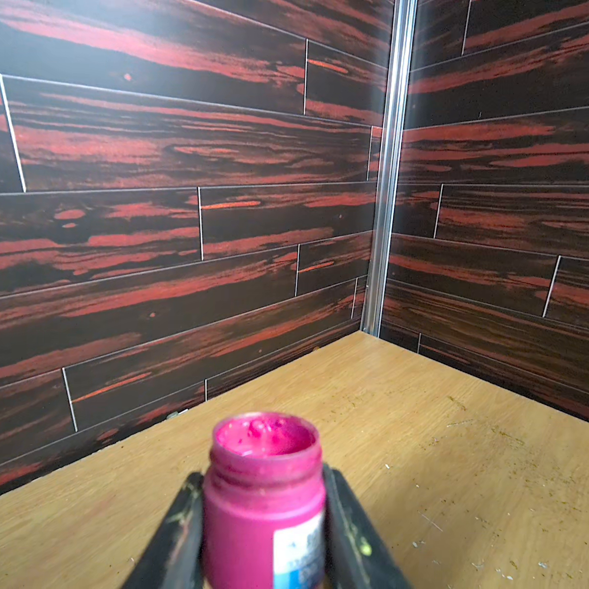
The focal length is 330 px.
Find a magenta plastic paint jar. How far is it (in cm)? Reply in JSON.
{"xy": [264, 485], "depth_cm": 7.2}
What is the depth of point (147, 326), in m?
0.522
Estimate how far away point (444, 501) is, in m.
0.435
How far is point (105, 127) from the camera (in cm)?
41.0
